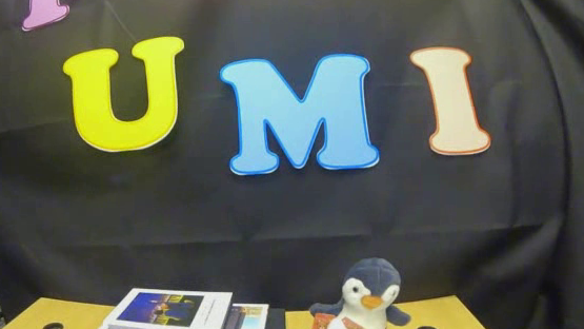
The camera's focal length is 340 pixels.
Q1. depth from camera for the top book at 170,312
A1. 56.6 cm

Q2. Which one is more distant from the lens: the plush penguin at 369,294 or pixel 108,188?
A2. pixel 108,188

Q3. Under 190 cm from the camera, pixel 215,23? Reply YES or NO.
A3. YES

Q4. Compute the depth of pixel 197,66 in camera coordinates.
A4. 78.8 cm

Q5. Pixel 381,170 is how far from the camera?
A5. 80.1 cm

Q6. Pixel 388,227 — depth?
A6. 80.4 cm

